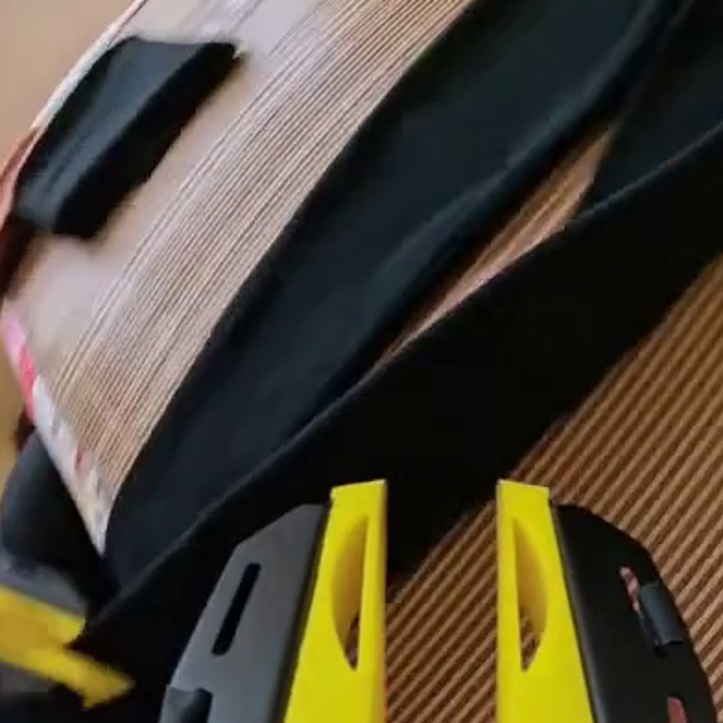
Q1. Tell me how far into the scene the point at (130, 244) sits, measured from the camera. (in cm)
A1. approx. 52.0 cm

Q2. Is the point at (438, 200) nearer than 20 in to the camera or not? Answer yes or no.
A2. yes

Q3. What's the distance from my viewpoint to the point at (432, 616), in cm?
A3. approx. 25.4 cm

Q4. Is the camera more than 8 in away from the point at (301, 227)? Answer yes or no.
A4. yes

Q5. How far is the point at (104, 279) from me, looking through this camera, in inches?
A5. approx. 20.6 in

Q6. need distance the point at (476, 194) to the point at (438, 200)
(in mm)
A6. approx. 26 mm

